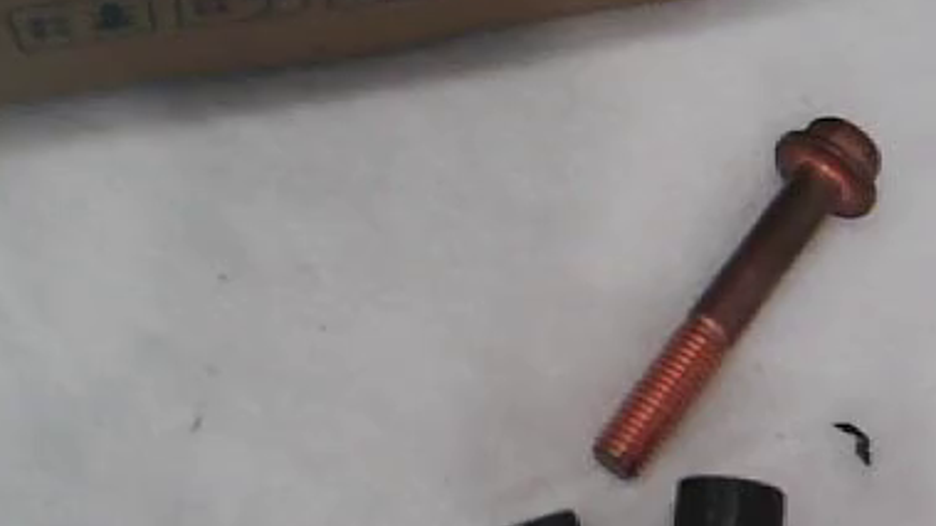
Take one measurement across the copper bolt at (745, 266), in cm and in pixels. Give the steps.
Physical span ~ 7.2 cm
Edges: (601, 432), (862, 132)
Apparent span = sqrt((862 - 601)**2 + (432 - 132)**2) = 398 px
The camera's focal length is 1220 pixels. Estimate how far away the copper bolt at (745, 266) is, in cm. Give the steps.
Depth = focal length * physical span / apparent span = 1220 * 7.2 / 398 = 22.1 cm
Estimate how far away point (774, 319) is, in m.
0.219
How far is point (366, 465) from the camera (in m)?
0.192
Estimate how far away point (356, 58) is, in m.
0.208
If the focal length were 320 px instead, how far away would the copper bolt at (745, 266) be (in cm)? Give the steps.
Depth = focal length * physical span / apparent span = 320 * 7.2 / 398 = 5.8 cm
